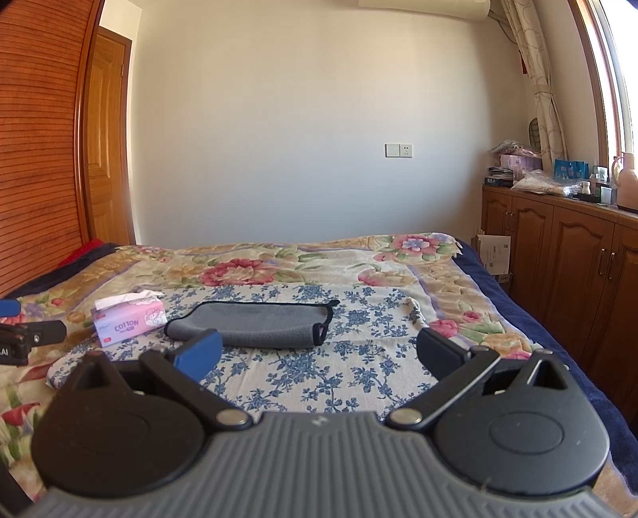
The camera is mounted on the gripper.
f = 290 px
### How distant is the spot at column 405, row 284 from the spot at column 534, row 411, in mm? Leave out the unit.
754

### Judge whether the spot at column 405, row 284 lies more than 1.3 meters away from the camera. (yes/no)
No.

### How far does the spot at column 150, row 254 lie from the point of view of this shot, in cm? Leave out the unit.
110.1

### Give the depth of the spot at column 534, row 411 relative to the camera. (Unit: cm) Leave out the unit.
4.8

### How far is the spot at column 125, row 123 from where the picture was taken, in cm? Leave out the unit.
170.0

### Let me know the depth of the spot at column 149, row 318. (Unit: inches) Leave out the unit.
20.4

